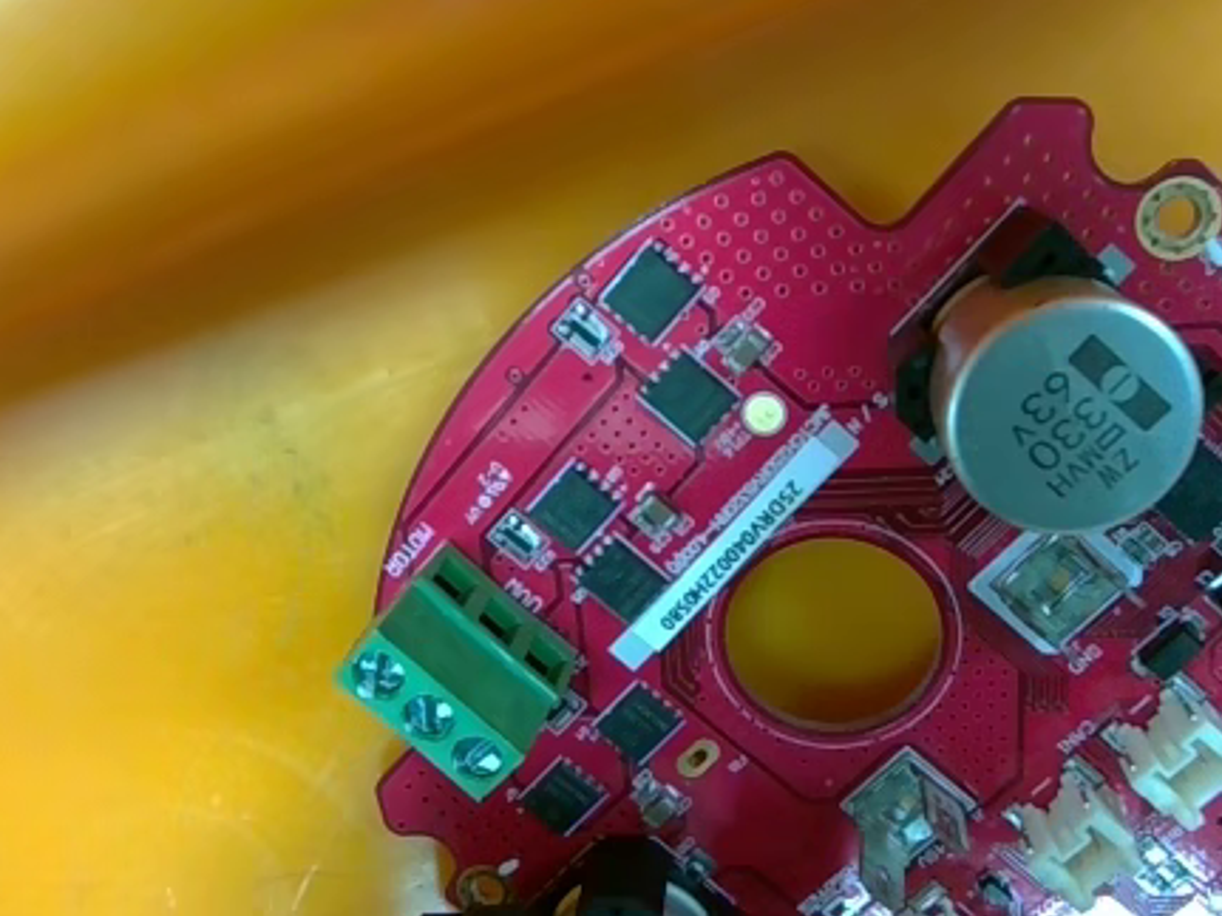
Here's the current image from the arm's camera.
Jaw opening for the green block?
I'd estimate 16 mm.
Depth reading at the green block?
The green block sits about 91 mm away.
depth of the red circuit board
About 91 mm.
